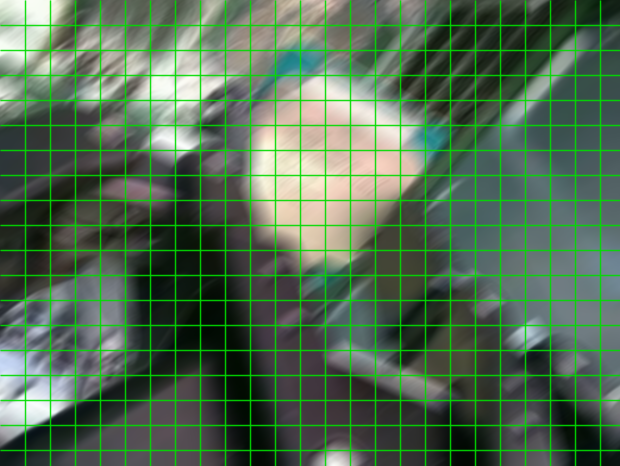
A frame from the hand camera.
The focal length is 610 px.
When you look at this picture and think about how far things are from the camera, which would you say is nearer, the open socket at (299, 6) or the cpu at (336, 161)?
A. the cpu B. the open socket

A

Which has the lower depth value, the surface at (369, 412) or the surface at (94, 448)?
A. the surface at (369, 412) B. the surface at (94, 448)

B

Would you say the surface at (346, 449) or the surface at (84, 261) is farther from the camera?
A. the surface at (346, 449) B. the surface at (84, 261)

B

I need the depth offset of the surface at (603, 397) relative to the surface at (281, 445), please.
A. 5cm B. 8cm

A

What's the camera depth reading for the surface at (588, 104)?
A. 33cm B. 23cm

B

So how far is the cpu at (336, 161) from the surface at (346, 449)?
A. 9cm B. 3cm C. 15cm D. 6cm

A

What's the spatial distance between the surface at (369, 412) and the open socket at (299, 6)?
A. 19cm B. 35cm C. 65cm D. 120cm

A

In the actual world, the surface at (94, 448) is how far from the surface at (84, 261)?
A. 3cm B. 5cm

B

